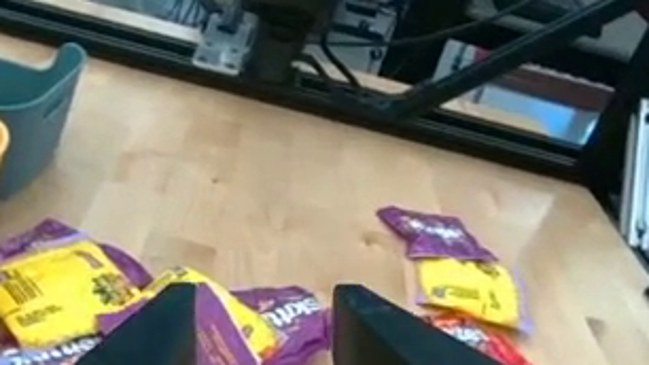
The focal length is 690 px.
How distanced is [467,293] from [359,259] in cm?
7.9

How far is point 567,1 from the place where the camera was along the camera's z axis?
122.1 cm

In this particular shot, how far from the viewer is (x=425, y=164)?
716mm

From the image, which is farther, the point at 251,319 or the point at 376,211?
the point at 376,211

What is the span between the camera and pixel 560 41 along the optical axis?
2.387ft

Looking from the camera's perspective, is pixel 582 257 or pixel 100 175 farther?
pixel 582 257

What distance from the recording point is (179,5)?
131.98 inches

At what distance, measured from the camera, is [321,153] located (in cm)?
66.3

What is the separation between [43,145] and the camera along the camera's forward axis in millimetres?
456

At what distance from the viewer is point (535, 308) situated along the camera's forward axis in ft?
1.775

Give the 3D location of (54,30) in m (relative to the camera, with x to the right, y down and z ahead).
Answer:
(-0.286, -0.161, 0.696)

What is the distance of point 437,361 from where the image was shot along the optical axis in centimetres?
7.9

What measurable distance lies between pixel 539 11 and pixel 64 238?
0.932 m

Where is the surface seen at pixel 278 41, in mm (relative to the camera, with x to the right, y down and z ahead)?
(-50, -146, 716)

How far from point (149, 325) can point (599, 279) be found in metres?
0.589

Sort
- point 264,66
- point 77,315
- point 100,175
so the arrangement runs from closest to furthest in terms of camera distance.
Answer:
point 77,315
point 100,175
point 264,66

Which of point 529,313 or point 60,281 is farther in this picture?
point 529,313

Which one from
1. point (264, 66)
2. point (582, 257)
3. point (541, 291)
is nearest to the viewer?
point (541, 291)

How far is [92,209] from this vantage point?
46.8 cm

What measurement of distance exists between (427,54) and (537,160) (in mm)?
356

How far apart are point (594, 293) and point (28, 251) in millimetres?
441

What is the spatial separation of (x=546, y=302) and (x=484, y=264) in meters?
0.053

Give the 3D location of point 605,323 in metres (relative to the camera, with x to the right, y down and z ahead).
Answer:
(0.208, 0.107, 0.554)
